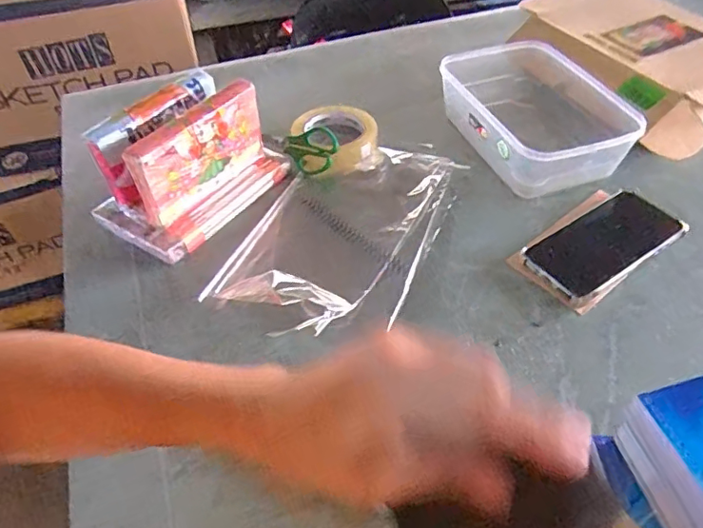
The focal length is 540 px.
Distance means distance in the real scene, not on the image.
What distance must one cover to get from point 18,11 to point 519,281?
124.7cm

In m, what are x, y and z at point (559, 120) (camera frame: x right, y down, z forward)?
(0.299, -0.206, 0.752)

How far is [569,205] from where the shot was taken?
597 millimetres

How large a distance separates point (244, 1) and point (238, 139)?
96.1cm

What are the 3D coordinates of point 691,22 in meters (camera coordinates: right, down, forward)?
(0.493, -0.351, 0.752)

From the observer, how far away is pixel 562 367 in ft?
1.499

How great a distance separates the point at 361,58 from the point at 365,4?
0.520 meters

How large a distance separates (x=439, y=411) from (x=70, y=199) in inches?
25.42

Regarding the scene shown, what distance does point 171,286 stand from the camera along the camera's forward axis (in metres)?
0.544

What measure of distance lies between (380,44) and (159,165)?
53.2cm

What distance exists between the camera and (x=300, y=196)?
619mm

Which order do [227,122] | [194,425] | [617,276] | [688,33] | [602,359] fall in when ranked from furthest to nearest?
[688,33] → [227,122] → [617,276] → [602,359] → [194,425]

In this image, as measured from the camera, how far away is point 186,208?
57.5cm

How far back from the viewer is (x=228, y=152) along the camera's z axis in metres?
0.591

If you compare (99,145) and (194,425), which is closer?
(194,425)

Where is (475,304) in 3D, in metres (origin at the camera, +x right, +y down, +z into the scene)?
(0.118, 0.039, 0.504)

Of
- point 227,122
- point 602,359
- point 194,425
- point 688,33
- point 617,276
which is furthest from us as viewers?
point 688,33

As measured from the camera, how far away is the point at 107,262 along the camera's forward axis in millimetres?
583

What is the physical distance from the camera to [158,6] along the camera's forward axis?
1.190 m

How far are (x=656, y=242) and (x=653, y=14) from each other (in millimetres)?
441

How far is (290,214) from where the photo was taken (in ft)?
1.962

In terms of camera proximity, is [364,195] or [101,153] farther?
[364,195]

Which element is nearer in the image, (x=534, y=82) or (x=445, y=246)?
(x=445, y=246)
